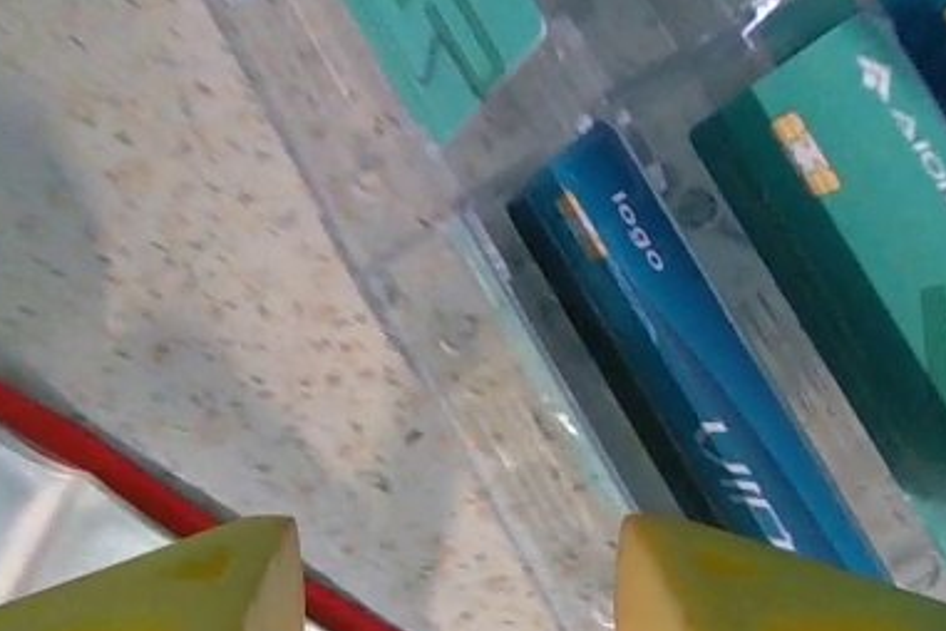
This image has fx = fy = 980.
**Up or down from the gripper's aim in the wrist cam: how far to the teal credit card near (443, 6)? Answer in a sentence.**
In the end effector frame, the vertical misalignment between the approach axis and the teal credit card near (443, 6) is 3.4 centimeters up.

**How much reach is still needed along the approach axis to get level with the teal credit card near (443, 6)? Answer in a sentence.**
Along the gripper's pointing direction, the teal credit card near (443, 6) lies ahead of the fingertips by 7.7 centimeters.

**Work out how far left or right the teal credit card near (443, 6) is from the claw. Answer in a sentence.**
The left/right displacement of the teal credit card near (443, 6) relative to the tool tip is 0.2 centimeters to the left.

